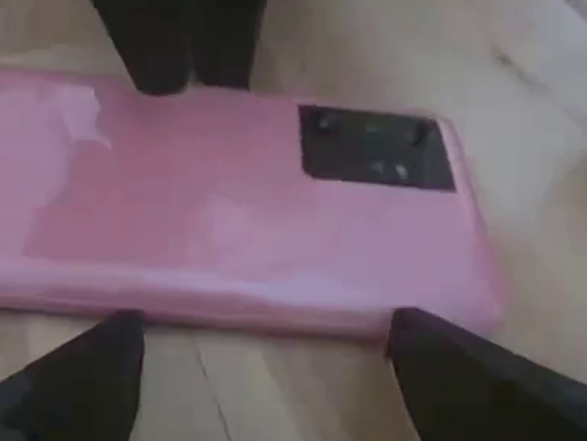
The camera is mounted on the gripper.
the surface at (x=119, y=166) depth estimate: 5 inches
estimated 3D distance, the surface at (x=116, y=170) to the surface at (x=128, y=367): 2 inches
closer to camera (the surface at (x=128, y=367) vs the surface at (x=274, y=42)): The surface at (x=128, y=367)
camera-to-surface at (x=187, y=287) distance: 4 inches
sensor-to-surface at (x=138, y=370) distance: 4 inches
